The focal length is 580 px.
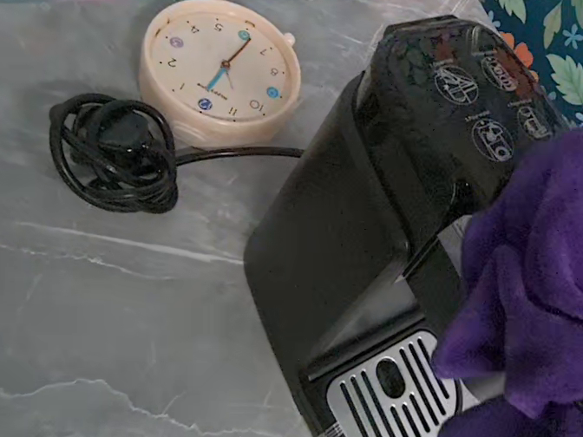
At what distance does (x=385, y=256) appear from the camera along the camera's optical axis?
299 mm

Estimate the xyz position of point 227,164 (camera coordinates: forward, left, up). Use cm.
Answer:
(50.5, 4.6, 4.3)

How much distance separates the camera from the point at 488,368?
22.4 centimetres

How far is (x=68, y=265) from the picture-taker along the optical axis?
44.0 cm

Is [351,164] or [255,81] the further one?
[255,81]

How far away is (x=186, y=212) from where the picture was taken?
1.572 ft

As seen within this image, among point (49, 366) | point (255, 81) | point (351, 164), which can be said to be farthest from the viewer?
point (255, 81)

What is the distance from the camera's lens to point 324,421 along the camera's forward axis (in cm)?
41.7

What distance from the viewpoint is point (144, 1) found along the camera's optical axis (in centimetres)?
55.8

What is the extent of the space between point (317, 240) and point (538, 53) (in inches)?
20.61

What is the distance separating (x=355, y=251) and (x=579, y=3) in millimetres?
522

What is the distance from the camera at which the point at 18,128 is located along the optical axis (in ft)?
1.553

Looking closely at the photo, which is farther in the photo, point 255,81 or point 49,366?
point 255,81

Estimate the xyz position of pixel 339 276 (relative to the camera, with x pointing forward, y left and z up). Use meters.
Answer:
(0.344, -0.030, -0.030)

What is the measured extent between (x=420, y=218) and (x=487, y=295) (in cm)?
8.2

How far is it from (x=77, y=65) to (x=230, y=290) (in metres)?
0.207

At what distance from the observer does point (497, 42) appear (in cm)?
30.1
